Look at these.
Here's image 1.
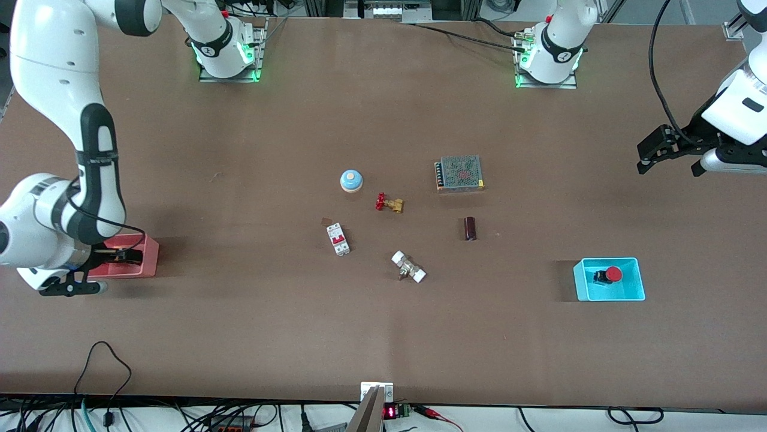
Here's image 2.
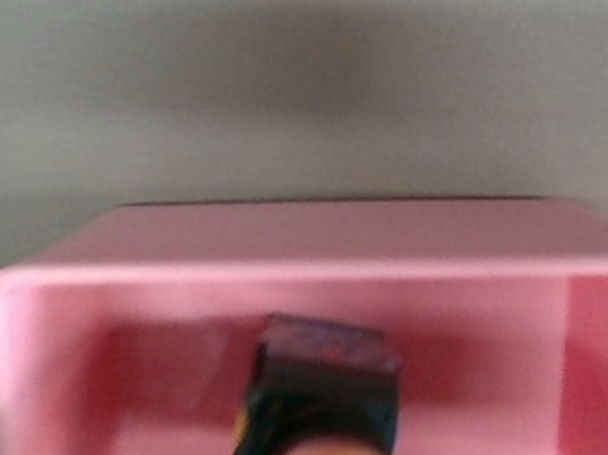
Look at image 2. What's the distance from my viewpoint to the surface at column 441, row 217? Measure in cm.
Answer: 20.4 centimetres
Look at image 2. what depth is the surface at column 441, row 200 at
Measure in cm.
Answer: 22.8 centimetres
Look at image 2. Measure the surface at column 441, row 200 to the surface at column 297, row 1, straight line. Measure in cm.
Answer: 6.6 centimetres
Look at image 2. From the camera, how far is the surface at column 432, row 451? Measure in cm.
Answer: 24.9 centimetres
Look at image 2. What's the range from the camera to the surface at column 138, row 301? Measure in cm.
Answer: 23.3 centimetres
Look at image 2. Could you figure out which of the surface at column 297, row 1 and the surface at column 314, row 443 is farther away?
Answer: the surface at column 297, row 1
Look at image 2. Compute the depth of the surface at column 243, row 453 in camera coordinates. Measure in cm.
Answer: 19.0 centimetres
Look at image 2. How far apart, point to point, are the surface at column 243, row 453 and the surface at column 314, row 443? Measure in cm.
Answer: 2.5 centimetres
